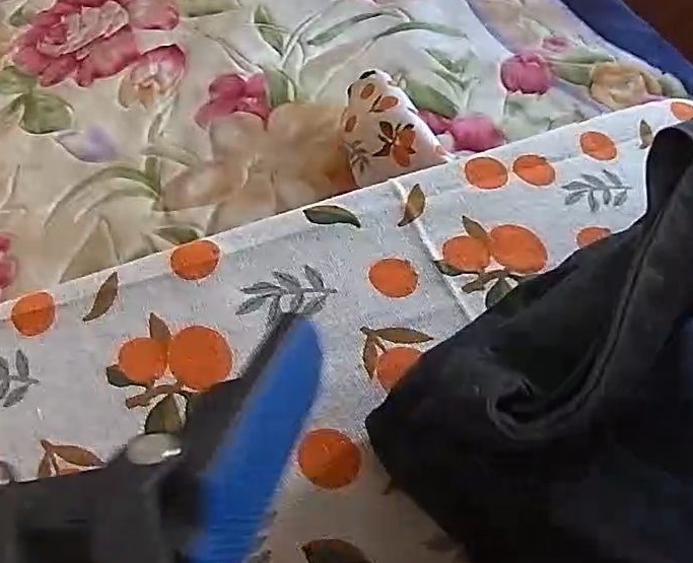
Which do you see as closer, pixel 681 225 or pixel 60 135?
pixel 681 225

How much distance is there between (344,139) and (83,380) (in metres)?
0.493

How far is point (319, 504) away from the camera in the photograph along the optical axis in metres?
0.198

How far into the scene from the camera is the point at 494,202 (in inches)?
10.80

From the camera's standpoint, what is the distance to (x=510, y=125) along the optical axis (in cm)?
68.9

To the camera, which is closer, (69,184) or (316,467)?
(316,467)

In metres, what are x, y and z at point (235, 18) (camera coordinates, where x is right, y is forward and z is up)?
(-0.171, 0.824, 0.360)

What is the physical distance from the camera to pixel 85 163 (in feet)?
2.109

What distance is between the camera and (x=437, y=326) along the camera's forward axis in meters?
0.238

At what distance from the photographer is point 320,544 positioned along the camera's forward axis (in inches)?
7.50

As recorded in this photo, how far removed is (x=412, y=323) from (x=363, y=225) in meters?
0.051

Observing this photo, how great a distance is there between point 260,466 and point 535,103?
2.336 feet

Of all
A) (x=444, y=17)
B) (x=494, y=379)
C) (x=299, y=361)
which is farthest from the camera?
(x=444, y=17)

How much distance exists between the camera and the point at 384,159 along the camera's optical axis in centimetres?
62.2

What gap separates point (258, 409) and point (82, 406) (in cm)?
15.1

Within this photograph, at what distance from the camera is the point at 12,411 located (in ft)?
0.699

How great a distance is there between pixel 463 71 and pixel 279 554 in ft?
2.253

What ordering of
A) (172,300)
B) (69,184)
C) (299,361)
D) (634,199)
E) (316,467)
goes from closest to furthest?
(299,361)
(316,467)
(172,300)
(634,199)
(69,184)

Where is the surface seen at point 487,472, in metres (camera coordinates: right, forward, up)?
(0.037, 0.167, -0.054)

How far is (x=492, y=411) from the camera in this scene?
0.533ft

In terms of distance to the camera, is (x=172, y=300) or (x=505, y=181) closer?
(x=172, y=300)

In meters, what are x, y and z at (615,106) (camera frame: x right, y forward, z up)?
(0.344, 0.727, 0.224)

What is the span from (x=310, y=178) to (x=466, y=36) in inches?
13.80
